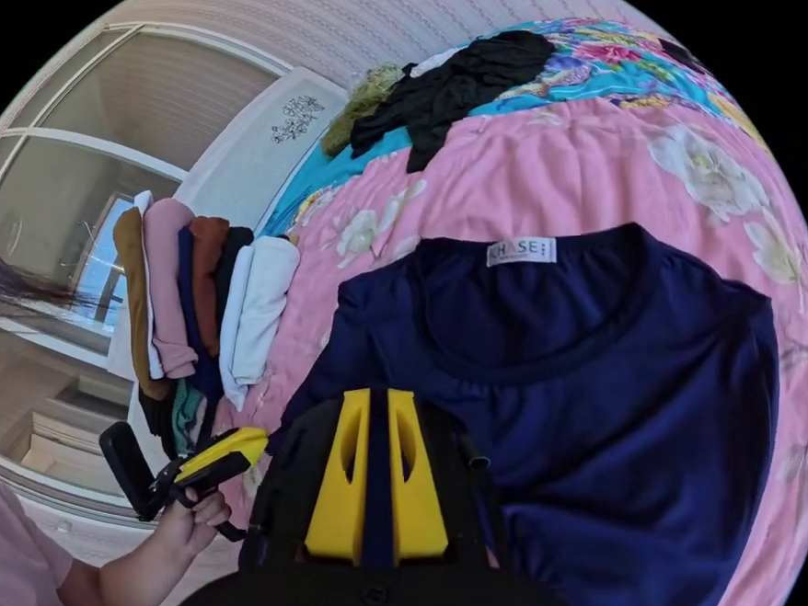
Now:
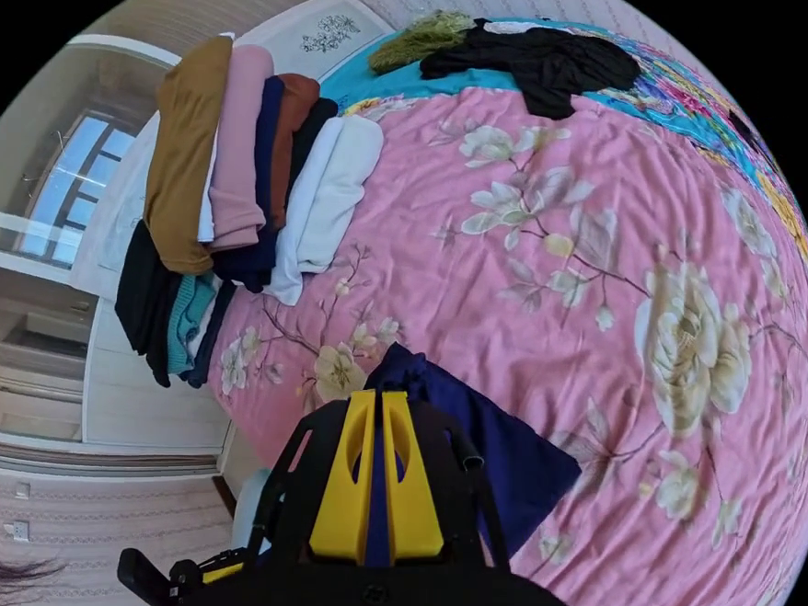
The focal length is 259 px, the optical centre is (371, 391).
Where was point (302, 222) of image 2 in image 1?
[231, 348]
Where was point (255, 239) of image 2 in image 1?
[193, 371]
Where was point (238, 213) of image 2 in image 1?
[176, 355]
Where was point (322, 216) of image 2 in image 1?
[247, 338]
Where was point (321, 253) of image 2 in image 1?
[251, 369]
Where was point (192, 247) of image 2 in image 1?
[150, 382]
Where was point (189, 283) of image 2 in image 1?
[182, 388]
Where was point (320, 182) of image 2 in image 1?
[242, 309]
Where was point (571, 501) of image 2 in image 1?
out of view
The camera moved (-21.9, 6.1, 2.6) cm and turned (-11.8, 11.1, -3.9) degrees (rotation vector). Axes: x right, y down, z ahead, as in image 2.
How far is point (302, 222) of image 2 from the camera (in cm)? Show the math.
Match in image 1: (231, 348)
Lens distortion: too large to triangulate
Estimated depth ≈ 31.5 cm
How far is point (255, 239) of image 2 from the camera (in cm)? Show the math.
Match in image 1: (193, 371)
Lens distortion: too large to triangulate
Estimated depth ≈ 26.8 cm
